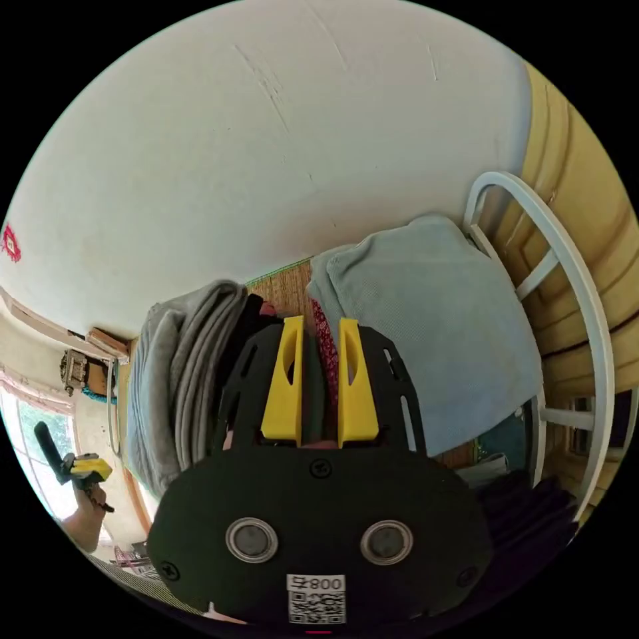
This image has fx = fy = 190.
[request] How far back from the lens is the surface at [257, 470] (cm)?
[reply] 4.3 cm
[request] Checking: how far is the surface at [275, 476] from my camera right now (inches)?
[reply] 1.7 in
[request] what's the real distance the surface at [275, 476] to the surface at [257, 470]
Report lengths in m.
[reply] 0.005 m
